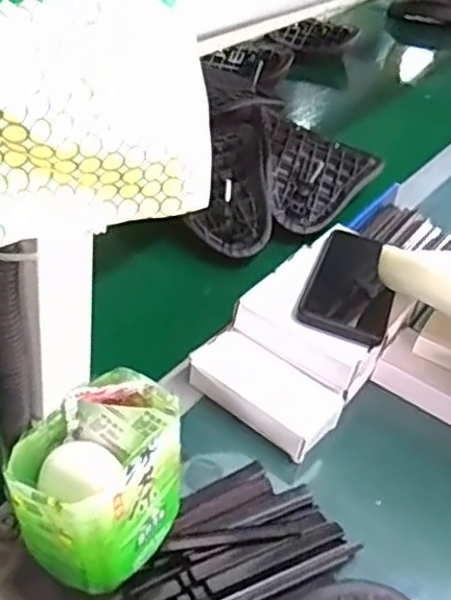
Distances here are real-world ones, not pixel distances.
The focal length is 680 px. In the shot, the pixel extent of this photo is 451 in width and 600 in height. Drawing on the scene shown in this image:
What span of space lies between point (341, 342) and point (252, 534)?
0.19m

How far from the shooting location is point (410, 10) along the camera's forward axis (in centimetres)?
184.7

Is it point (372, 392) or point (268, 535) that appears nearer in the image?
point (268, 535)

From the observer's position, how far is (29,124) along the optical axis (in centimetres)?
27.3

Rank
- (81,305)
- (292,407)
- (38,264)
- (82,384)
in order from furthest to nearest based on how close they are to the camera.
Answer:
(292,407)
(82,384)
(81,305)
(38,264)

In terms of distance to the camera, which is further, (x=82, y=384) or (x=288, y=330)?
(x=288, y=330)

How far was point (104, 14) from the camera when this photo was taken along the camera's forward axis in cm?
28.7

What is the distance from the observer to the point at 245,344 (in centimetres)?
64.4

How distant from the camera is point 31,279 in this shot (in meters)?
0.35

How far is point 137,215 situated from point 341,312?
758 mm

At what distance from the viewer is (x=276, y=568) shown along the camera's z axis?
488 mm

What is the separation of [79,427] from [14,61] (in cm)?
24.9

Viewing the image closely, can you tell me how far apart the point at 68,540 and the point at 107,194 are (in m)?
0.20

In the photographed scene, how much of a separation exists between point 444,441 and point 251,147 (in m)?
0.44

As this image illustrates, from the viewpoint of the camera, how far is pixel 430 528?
27.32 inches

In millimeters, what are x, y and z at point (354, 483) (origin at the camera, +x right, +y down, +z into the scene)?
(130, 187, 723)

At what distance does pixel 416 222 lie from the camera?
83.2 centimetres

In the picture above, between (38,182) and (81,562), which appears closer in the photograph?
(38,182)

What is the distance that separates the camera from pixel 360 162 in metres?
0.97

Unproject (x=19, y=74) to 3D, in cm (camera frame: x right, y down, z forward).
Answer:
(-8.3, -9.1, 26.2)

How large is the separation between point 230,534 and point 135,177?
29.8 centimetres

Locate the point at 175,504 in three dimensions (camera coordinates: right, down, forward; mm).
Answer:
(-34, 136, 456)

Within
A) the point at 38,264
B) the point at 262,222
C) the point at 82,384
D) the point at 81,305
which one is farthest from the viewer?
the point at 262,222
